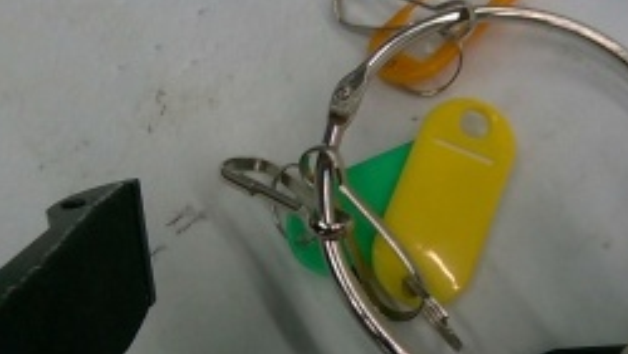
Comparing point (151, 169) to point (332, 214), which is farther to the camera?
point (151, 169)

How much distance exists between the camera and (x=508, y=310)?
11.2cm

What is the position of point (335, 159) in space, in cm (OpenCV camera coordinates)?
(0.4, -0.3, 10.8)

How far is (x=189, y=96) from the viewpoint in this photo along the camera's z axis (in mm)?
142

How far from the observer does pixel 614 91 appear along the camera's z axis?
4.95 inches

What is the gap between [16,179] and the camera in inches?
5.48

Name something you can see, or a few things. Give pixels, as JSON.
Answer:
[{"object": "key ring", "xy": [521, 204]}]

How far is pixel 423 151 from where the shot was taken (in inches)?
4.62

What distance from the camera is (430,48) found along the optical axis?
5.04 inches

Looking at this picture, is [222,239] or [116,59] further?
[116,59]

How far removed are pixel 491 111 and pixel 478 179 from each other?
17 mm

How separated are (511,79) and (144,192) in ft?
0.30

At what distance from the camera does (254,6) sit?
149mm

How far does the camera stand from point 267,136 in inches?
5.29

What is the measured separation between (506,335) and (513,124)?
0.05 meters

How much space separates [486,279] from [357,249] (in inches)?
1.13

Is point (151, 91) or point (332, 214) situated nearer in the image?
point (332, 214)

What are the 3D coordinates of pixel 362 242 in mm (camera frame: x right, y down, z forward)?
(10, 13, 112)
